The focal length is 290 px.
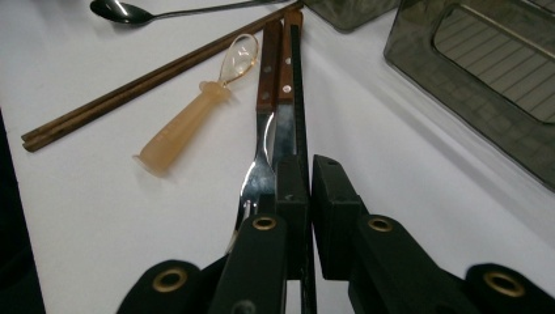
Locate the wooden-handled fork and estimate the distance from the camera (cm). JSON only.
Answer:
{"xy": [266, 124], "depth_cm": 19.4}

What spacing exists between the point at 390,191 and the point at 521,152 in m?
0.082

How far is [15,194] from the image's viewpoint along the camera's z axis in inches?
7.16

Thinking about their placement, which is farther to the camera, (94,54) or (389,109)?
(94,54)

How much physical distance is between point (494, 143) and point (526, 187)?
0.032m

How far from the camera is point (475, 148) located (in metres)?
0.179

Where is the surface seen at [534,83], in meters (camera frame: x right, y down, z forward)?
(0.183, -0.053, 0.201)

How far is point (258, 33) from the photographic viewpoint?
0.820ft

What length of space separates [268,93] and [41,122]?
0.570 ft

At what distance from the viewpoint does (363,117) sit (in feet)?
0.645

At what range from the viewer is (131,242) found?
160 mm

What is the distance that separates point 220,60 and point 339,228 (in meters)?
0.199

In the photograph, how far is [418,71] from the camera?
0.200 meters

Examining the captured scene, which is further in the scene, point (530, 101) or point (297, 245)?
point (530, 101)

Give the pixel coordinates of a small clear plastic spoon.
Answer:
(198, 107)

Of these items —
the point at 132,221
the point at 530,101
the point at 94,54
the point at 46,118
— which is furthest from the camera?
the point at 94,54

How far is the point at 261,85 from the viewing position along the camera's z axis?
20.6cm

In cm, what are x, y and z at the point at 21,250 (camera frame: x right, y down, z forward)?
(-14.6, 5.4, 16.2)

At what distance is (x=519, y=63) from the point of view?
21.1 centimetres
